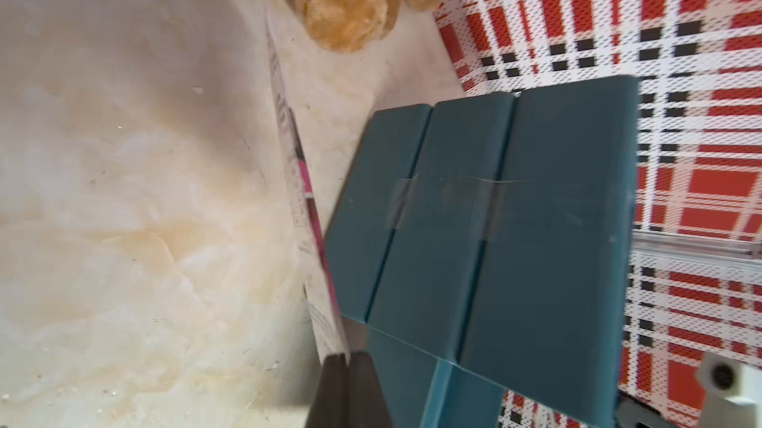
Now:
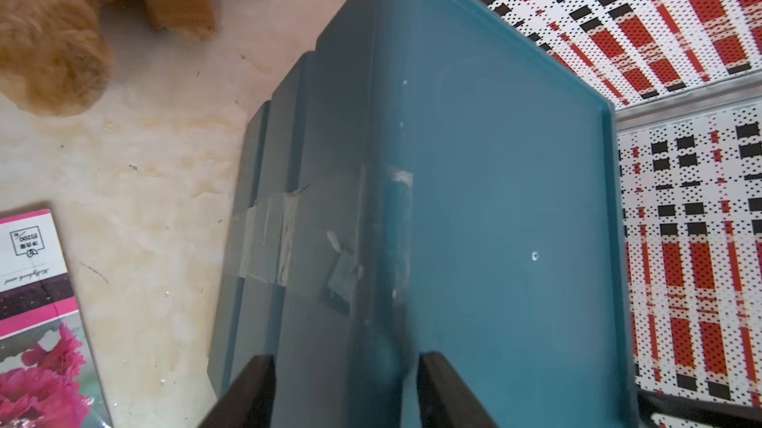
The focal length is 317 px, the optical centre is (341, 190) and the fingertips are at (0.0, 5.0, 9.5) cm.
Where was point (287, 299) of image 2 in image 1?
[491, 249]
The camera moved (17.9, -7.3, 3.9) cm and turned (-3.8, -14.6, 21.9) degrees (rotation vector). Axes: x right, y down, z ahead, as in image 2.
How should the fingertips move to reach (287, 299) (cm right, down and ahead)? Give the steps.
Same point in image 1: (491, 249)
Lens distortion: small
Without the rotation = (491, 249) rotated by (3.8, 14.6, -21.9) degrees = (613, 149)
Parallax in x = 613 - 287 = 326 px
Pixels from centre = 613 - 341 = 272 px
Depth = (focal length · move right - pixels from centre · move ahead) / parallax = (317 · 17.9 - 272 · 3.9) / 326 = (5674.3 - 1060.8) / 326 = 4613.5 / 326 = 14.2 cm
Right of the camera ≈ -2.4 cm
Down from the camera ≈ 4.5 cm
Offset = (right, down, depth) - fingertips = (-2.4, 4.5, 14.2) - (0.0, 5.0, 9.5) = (-2.4, -0.5, 4.7) cm
Would the fingertips close on that exact spot? no
